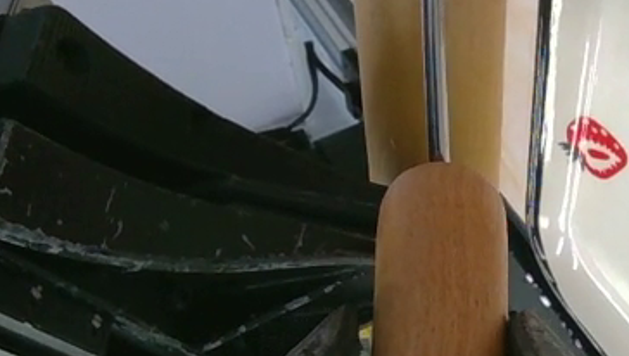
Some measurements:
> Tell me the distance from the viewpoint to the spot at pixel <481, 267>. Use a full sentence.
The range from the camera to the spot at pixel <481, 267> is 14.0 centimetres.
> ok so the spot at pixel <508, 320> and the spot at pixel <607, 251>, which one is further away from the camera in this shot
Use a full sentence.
Measured from the camera, the farther of the spot at pixel <508, 320> and the spot at pixel <607, 251> is the spot at pixel <607, 251>.
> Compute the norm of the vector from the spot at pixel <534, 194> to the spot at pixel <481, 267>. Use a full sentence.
The spot at pixel <534, 194> and the spot at pixel <481, 267> sit about 26.1 centimetres from each other.
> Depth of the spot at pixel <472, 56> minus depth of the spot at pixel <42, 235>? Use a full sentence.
Along the optical axis, the spot at pixel <472, 56> is offset behind the spot at pixel <42, 235> by 3.9 centimetres.
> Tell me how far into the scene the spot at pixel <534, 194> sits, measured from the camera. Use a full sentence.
The photo places the spot at pixel <534, 194> at a depth of 38.7 centimetres.
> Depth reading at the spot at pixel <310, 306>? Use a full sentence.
The camera sees the spot at pixel <310, 306> at a depth of 19.8 centimetres.
